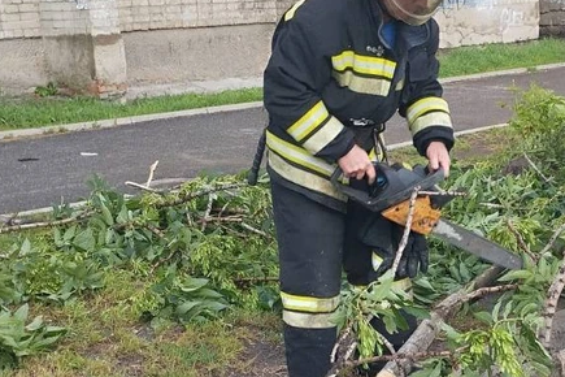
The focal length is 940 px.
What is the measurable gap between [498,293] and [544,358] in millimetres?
1045

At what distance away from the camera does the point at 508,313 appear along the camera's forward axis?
2.88 m

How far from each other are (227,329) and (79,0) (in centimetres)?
827

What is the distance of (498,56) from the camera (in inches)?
593

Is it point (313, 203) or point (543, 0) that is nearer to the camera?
point (313, 203)

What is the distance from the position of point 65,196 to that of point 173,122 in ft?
11.5

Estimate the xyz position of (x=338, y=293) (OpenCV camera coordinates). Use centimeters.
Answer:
(22, 42, 374)

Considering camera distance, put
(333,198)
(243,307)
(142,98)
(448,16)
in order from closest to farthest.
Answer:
(333,198) → (243,307) → (142,98) → (448,16)

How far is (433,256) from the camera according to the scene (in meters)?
4.80

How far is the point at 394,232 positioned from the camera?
148 inches

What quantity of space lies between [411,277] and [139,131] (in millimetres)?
6515

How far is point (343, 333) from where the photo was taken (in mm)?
2929

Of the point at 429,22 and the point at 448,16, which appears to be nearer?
the point at 429,22

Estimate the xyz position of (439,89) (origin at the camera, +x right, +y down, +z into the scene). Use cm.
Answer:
(66, -42, 397)

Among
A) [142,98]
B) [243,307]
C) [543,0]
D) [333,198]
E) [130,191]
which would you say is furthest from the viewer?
[543,0]

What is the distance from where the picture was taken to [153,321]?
4.53 meters

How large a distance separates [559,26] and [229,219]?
16.9 metres

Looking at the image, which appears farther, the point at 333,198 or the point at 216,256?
the point at 216,256

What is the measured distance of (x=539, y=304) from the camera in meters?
3.10

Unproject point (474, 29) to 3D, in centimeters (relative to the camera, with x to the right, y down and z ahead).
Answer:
(338, -280, 1655)

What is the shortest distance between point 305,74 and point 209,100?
8.18 metres

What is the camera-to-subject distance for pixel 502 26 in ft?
55.7

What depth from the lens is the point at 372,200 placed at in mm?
3444
